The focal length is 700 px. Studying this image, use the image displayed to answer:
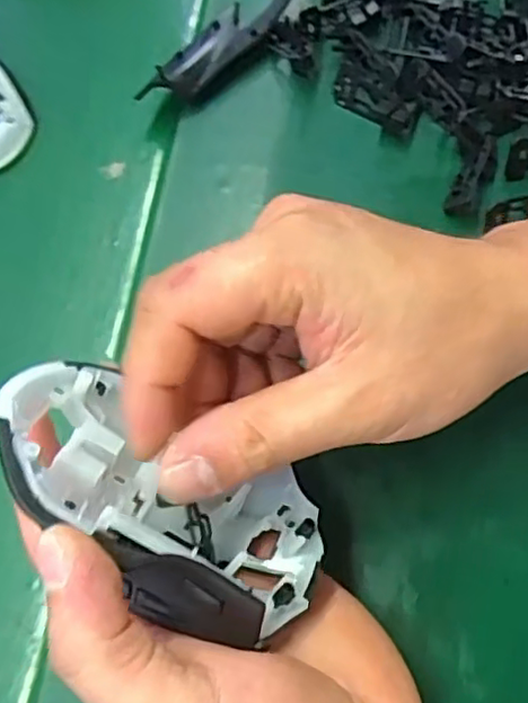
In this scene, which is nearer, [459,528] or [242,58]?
[459,528]

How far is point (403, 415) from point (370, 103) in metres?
0.20

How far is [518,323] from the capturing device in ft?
0.74

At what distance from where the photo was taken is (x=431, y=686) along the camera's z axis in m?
0.26

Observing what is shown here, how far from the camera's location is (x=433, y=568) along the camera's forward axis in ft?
0.93

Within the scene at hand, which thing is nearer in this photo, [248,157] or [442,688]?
[442,688]

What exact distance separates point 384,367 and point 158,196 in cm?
19.1

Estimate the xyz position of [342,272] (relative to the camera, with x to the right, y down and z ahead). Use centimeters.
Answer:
(2.3, -2.3, 20.7)

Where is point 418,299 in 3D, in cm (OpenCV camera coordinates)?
(4.7, -1.5, 21.2)

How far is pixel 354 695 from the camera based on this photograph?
8.39 inches

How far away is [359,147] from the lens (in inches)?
14.27

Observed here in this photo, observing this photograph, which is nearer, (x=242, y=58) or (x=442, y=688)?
(x=442, y=688)

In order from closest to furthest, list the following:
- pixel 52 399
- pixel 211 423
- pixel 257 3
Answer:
pixel 211 423 < pixel 52 399 < pixel 257 3

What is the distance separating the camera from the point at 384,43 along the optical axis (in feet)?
1.20

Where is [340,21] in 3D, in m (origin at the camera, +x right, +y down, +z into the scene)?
(0.040, -0.164, 0.371)

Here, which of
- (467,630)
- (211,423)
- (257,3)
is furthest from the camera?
(257,3)

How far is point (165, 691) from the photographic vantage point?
178 millimetres

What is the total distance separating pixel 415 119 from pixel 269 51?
3.19 inches

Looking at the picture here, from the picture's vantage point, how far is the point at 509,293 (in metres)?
0.22

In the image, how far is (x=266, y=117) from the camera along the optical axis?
0.36 meters

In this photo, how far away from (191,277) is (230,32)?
0.23 m

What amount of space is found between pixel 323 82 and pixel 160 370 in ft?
0.71
